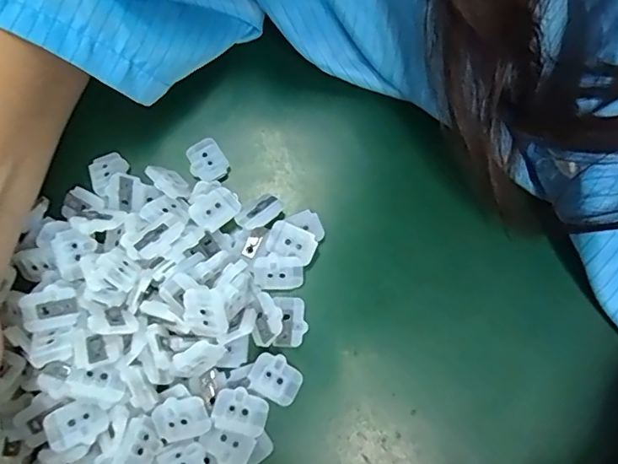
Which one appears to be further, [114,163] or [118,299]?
[114,163]

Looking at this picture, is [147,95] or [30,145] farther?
[147,95]

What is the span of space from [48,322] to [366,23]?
0.595 feet

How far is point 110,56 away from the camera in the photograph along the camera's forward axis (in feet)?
0.683

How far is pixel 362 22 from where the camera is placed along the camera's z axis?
0.699 feet

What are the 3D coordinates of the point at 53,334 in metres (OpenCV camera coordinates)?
(-0.104, 0.042, 0.205)

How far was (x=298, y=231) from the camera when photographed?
0.225 meters

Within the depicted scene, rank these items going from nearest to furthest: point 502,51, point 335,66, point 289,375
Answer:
point 502,51 < point 289,375 < point 335,66

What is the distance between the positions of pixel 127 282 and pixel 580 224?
18.3cm

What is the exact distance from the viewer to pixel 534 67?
0.657 ft

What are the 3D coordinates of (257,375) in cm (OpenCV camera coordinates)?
(-2.1, 6.0, 20.9)

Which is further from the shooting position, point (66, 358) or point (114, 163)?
point (114, 163)

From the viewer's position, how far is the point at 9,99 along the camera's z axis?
0.184m

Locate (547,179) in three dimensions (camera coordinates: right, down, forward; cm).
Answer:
(10.4, -2.3, 21.9)

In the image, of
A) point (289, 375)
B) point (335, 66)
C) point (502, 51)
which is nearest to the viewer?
point (502, 51)

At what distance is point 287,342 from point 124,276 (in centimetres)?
7.4

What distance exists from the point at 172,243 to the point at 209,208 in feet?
0.089

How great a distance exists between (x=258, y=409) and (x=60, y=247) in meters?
0.108

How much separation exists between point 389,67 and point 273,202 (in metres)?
0.081

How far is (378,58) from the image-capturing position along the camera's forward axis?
0.225 meters

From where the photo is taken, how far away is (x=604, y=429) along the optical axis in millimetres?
210

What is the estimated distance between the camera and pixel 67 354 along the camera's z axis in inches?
7.84

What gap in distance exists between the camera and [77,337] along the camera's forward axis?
203mm
